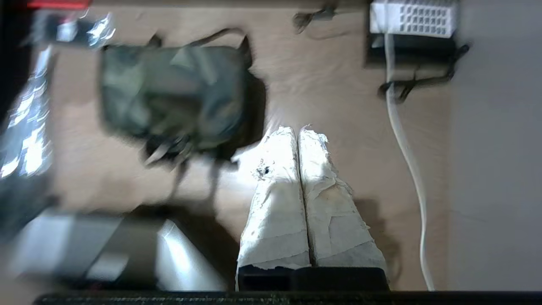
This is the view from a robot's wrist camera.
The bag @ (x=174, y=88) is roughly 311 millimeters across.
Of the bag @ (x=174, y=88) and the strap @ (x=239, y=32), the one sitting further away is the strap.
